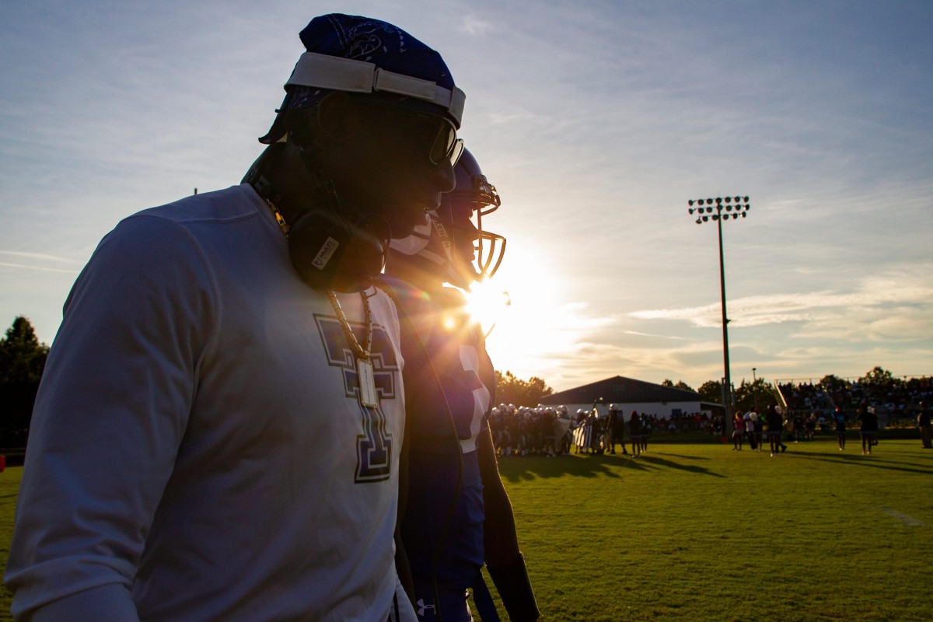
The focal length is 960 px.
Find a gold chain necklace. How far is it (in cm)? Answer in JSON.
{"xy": [349, 330], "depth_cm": 103.8}
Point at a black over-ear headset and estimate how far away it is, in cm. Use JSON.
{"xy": [323, 224], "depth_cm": 99.8}
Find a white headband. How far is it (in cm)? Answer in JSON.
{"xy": [372, 80], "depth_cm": 110.3}
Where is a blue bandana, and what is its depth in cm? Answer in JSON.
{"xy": [365, 50], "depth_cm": 112.2}
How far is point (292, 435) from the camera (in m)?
0.927
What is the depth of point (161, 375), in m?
0.846
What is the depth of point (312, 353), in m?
0.964
